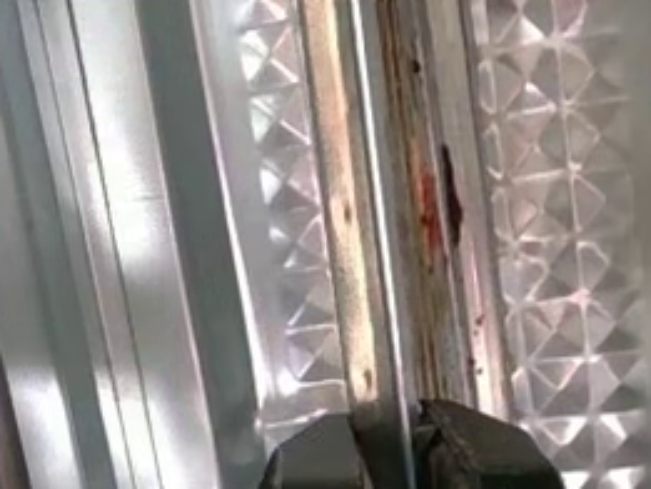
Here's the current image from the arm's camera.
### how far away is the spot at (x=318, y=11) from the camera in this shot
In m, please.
0.090

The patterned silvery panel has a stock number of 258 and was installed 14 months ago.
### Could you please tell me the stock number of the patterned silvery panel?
Its stock number is 258.

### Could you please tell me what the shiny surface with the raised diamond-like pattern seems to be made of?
It seems to be made of shiny, silvery metal.

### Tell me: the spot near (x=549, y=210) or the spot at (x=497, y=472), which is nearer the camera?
spot at (x=497, y=472)

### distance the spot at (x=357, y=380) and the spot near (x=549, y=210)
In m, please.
0.159

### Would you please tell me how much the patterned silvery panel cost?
Sorry, the photo can't show its price.

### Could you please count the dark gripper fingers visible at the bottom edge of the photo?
Two gripper fingers.

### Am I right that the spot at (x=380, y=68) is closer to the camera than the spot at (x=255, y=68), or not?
yes

